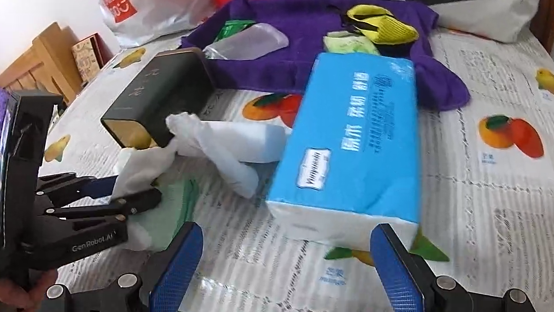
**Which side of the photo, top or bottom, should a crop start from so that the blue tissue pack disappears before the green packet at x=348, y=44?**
bottom

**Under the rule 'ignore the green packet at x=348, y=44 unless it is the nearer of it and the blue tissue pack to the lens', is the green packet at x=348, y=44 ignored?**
yes

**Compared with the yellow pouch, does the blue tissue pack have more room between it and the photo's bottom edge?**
no

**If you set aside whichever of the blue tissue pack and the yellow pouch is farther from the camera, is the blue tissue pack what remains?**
yes

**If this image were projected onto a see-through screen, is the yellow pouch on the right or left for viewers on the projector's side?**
right

